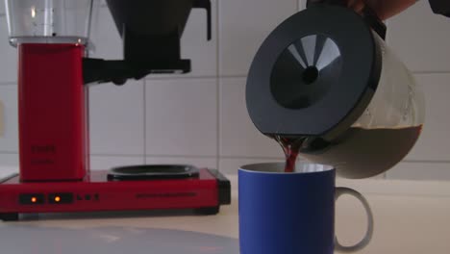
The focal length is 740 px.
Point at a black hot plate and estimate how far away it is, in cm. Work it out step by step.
Pixel: (152, 172)
Opposite edges: (108, 173), (198, 170)
Size in pixels = √((198 − 108)² + (173 − 170)²) = 90 px
Actual size ≈ 11.5 cm
Depth = focal length × actual size / size in pixels = 740 × 11.5 / 90 = 94.6 cm
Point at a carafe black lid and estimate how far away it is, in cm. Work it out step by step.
Pixel: (313, 73)
Opposite edges: (256, 125), (367, 24)
Size in pixels = √((367 − 256)² + (125 − 24)²) = 150 px
Actual size ≈ 13.5 cm
Depth = focal length × actual size / size in pixels = 740 × 13.5 / 150 = 66.6 cm
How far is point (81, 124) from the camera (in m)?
0.92
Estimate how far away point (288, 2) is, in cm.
107.3
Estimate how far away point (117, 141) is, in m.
1.14
